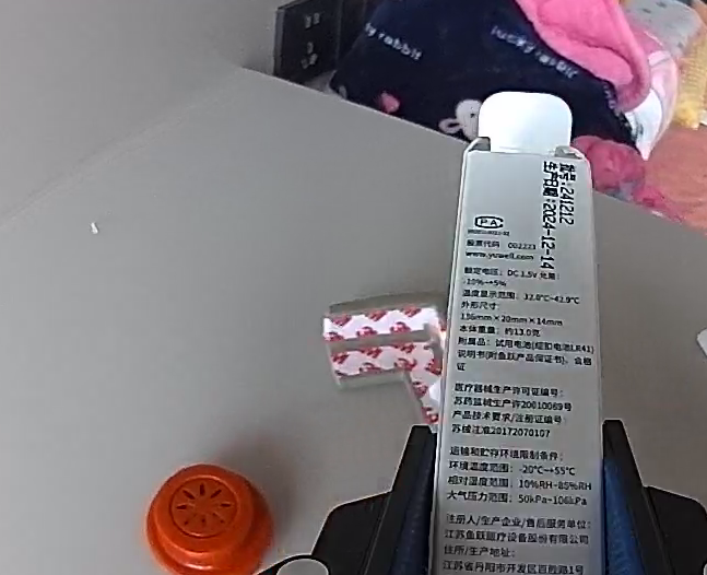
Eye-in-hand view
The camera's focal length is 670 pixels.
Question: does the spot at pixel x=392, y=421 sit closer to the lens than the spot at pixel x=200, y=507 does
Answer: No.

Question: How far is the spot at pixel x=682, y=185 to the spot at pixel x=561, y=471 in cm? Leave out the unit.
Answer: 101.0

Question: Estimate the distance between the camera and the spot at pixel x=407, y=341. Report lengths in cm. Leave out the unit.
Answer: 28.9

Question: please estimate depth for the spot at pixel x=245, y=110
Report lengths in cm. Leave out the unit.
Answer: 47.3

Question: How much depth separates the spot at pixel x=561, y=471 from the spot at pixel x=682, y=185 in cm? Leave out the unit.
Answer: 86.7

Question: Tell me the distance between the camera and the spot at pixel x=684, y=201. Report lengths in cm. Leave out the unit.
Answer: 93.0

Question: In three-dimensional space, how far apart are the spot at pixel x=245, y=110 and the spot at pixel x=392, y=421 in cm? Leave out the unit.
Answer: 28.0

